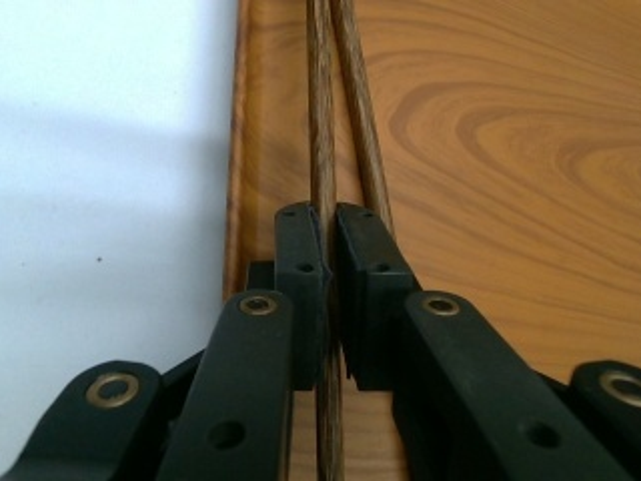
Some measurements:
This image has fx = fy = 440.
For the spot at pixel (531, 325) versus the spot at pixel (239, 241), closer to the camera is the spot at pixel (239, 241).
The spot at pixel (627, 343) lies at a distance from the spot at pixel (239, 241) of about 14 cm.
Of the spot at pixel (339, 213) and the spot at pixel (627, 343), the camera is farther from the spot at pixel (627, 343).
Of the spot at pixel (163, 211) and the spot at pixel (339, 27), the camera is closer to the spot at pixel (163, 211).
